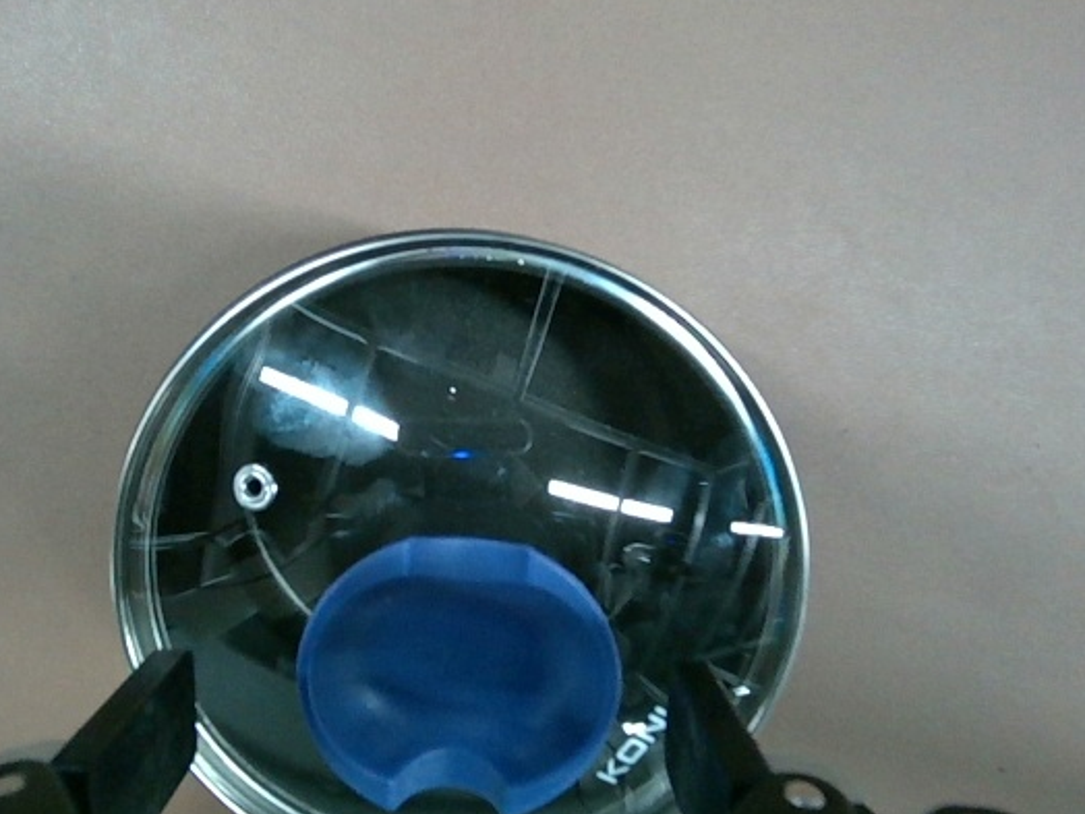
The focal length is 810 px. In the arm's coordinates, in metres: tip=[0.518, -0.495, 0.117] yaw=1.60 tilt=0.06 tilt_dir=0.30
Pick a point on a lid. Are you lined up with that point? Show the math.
Lid: at (464, 400)
Going straight down, the gripper lands at: (432, 703)
Gap right in the image ≈ 0.008 m
Gap up in the image ≈ 0.056 m
Image right, in the arm's axes = (cos(yaw), sin(yaw)) = (cos(1.60), sin(1.60)) = (-0.029, 1.000)
Image up, in the arm's axes = (-sin(yaw), cos(yaw)) = (-1.000, -0.029)
Move = gap right × image right + gap up × image up = 0.008 × (-0.029, 1.000) + 0.056 × (-1.000, -0.029) = (-0.056, 0.006) m
Target = tip + move = (0.518, -0.495) + (-0.056, 0.006) = (0.462, -0.489) m
Length of the move = √((-0.056)² + 0.006²) = 0.056 m
Lined up (within 0.02 m)? 0.056 ≥ 0.02, so no
